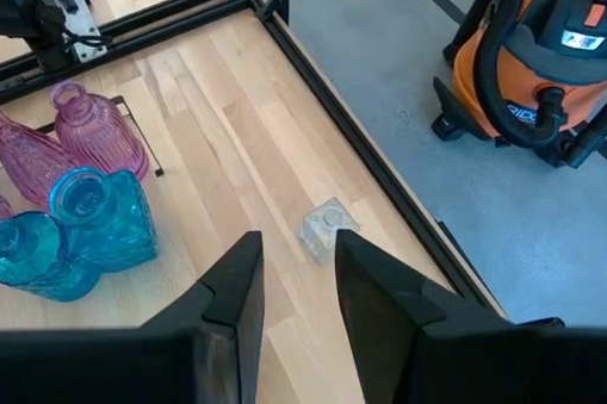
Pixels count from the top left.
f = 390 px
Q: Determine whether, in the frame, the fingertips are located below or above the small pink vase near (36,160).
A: The fingertips appear below the small pink vase near (36,160) in the frame.
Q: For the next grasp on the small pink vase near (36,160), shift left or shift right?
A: Confirmed: left.
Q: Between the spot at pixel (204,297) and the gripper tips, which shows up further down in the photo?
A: The spot at pixel (204,297) is further down in the photo.
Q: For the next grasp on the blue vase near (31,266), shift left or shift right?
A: Confirmed: left.
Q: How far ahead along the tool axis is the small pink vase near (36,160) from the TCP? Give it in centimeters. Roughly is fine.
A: 25 cm or so.
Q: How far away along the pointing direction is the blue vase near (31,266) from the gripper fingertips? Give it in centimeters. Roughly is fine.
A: 16 cm ahead.
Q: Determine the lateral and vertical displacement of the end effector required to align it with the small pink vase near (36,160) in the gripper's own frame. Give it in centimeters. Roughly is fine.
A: It's 22 cm to the left and 5 cm down in the gripper's frame.
